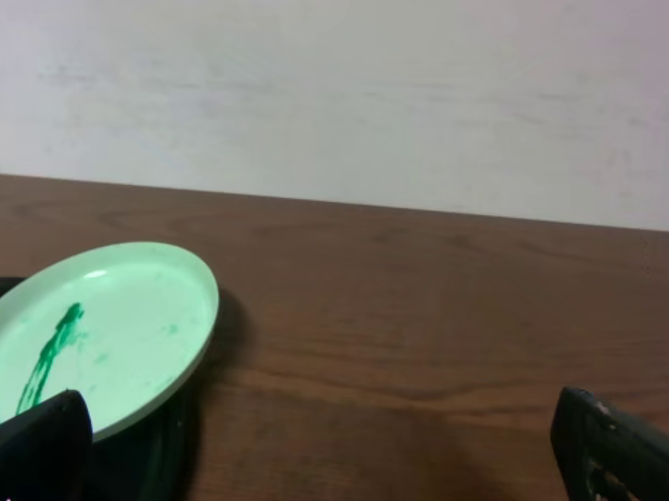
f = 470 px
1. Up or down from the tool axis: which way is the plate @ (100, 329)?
down
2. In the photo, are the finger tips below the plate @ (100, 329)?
yes
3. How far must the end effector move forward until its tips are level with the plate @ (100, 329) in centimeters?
about 22.2 cm
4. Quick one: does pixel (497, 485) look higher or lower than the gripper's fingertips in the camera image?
lower
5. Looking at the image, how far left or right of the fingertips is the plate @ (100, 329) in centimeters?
16.0 cm left
